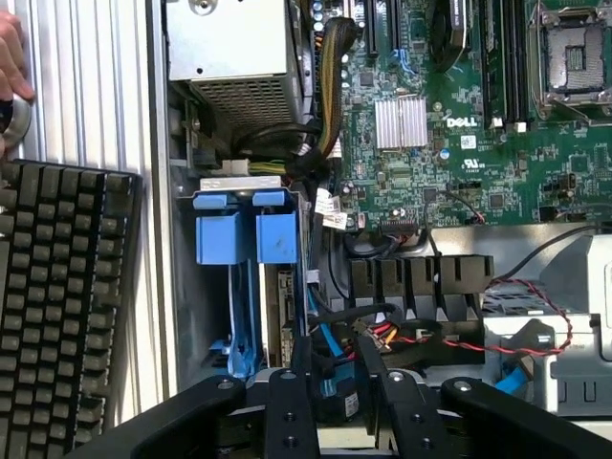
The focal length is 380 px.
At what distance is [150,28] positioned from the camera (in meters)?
0.194

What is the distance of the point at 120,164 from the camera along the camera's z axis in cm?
37.4

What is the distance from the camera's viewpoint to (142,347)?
0.378m

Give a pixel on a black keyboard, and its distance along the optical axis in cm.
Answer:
[58,306], 34.2 cm

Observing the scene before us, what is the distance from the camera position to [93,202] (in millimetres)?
339

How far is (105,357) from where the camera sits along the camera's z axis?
13.58 inches

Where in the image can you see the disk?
[337,396]

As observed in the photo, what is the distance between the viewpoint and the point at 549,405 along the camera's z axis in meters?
0.197

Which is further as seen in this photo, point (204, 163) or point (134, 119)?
point (134, 119)

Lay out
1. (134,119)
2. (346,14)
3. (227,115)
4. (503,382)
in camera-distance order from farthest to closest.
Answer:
(134,119) > (346,14) > (227,115) > (503,382)

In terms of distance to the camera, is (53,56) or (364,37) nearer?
(364,37)

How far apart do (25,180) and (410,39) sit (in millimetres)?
375

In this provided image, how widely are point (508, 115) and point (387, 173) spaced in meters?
0.111

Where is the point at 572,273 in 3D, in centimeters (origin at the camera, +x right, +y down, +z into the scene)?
(19.2, 2.8, 26.7)

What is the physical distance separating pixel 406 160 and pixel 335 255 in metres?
0.108

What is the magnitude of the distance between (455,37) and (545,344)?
0.214m

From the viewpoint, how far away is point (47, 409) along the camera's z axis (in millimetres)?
346

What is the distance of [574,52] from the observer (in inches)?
12.93

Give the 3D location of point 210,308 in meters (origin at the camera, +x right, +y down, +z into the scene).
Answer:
(-0.066, 0.052, 0.262)
